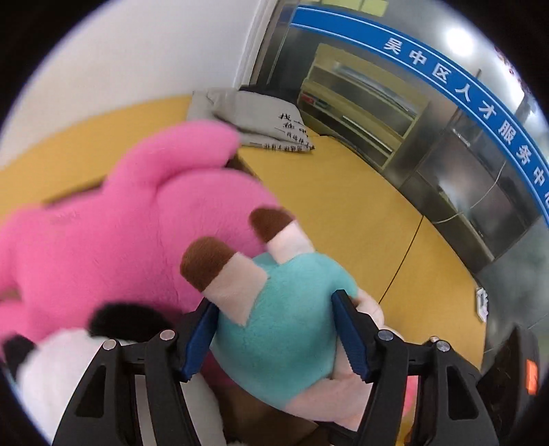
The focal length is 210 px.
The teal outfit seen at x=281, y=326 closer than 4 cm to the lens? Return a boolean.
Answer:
False
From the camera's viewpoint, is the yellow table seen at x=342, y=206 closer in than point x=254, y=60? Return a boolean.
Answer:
True
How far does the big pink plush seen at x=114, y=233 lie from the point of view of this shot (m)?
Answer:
That's 0.112 m.
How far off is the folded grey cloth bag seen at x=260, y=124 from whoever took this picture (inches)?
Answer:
It's 17.1 in away.
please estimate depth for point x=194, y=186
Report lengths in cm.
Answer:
It's 14.3 cm away.
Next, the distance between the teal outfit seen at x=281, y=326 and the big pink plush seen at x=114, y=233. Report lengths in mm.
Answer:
Close to 121 mm.
